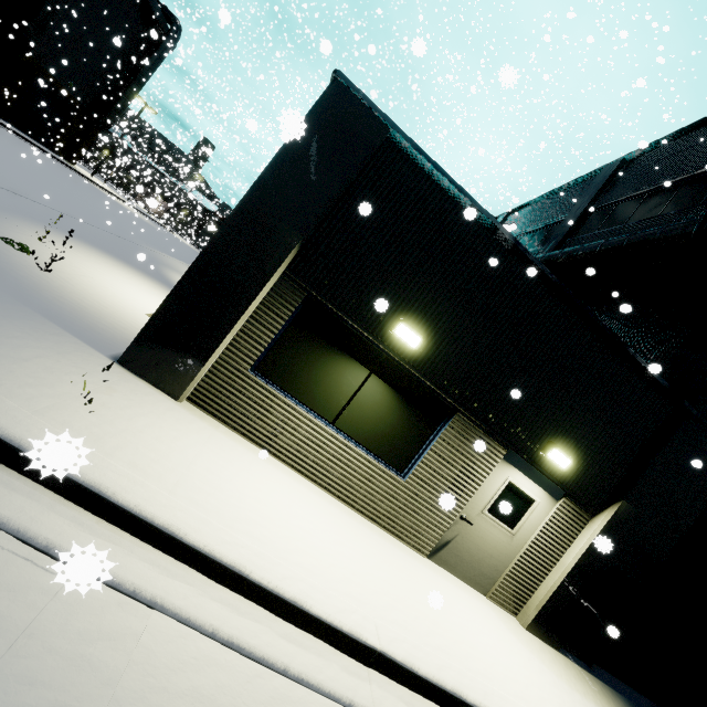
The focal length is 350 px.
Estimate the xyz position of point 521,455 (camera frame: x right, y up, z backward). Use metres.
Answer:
(2.92, -1.77, -6.13)

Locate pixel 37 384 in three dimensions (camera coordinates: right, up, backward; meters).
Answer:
(-2.95, -0.29, -3.30)

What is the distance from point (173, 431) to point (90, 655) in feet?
7.87

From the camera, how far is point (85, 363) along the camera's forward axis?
4199mm

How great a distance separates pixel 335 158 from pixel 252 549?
4838mm

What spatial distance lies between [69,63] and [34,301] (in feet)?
122

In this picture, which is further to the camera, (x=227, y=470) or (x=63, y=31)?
(x=63, y=31)

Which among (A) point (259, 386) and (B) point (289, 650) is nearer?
(B) point (289, 650)

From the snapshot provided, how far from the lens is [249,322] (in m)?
5.17

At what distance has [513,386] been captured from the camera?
5949mm

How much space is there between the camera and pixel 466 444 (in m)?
5.95

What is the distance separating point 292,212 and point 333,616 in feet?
15.4

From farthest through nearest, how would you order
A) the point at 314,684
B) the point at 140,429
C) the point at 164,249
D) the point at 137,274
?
1. the point at 164,249
2. the point at 137,274
3. the point at 140,429
4. the point at 314,684

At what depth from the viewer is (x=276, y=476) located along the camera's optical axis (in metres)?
4.96

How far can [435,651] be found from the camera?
12.7 ft

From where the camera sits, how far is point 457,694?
3.46m

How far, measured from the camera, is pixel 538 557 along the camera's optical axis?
643 cm

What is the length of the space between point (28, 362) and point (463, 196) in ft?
18.6

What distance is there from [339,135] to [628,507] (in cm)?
786

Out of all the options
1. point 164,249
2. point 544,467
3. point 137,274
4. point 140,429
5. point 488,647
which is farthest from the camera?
point 164,249

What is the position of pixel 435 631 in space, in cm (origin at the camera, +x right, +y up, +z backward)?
(99, -333, -424)

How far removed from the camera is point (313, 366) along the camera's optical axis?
552cm

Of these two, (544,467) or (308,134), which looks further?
(544,467)
